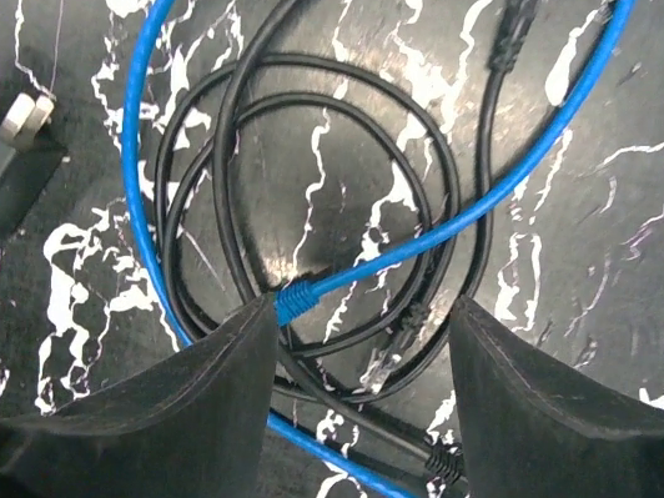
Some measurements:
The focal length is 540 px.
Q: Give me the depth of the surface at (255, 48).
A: About 8.4 inches.
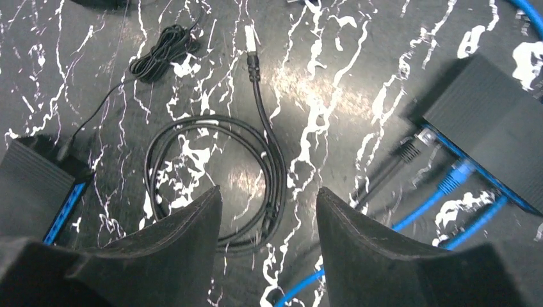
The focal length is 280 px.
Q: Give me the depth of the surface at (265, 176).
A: About 10.5 inches.
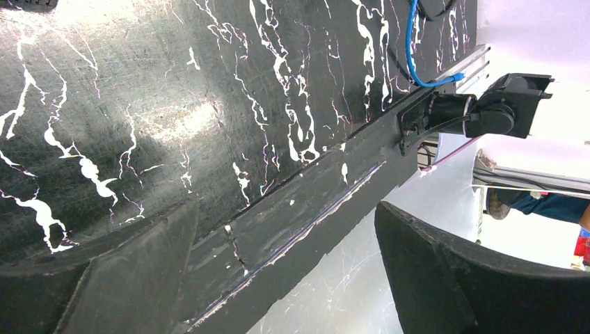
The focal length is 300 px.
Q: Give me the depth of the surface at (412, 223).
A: About 4.2 inches.
